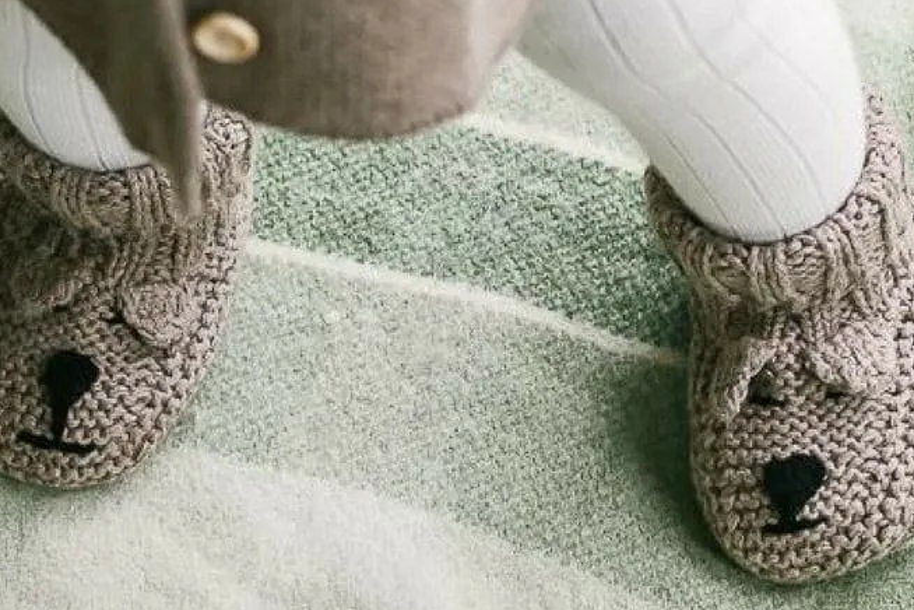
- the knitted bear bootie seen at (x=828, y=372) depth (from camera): 85.0cm
